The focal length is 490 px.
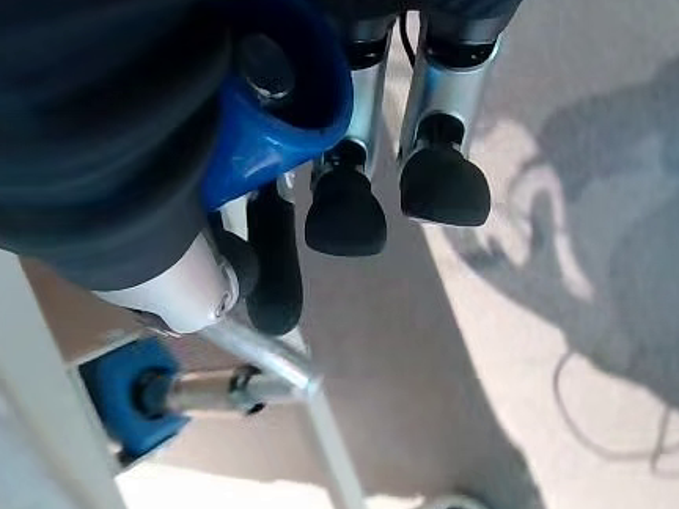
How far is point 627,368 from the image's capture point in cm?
54.0

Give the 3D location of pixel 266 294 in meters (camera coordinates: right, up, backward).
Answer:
(-0.018, -0.010, -0.121)

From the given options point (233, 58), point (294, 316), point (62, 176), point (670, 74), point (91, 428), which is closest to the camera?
point (62, 176)

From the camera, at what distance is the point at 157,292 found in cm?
8.5

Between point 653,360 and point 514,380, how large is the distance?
0.448ft

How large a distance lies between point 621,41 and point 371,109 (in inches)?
16.42

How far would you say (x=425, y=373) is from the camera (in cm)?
65.8

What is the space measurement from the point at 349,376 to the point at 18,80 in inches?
27.91

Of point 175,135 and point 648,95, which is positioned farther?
point 648,95

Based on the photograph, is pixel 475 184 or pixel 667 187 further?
pixel 667 187

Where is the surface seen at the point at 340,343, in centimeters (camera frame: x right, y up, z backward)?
(0.1, -12.8, -71.1)

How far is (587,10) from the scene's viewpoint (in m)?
0.460

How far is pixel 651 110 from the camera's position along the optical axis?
472 millimetres

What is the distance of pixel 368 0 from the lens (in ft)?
0.329

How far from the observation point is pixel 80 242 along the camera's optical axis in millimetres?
63

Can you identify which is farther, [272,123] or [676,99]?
[676,99]

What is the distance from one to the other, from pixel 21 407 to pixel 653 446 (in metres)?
0.588

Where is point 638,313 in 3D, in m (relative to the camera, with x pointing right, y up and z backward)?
(0.291, -0.059, -0.524)

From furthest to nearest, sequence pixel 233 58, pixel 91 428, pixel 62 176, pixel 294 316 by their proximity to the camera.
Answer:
1. pixel 91 428
2. pixel 294 316
3. pixel 233 58
4. pixel 62 176

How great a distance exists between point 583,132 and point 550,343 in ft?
0.733

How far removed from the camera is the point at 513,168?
53.0 cm

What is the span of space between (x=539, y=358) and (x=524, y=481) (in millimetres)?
169

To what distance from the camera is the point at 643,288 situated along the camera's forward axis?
517 mm
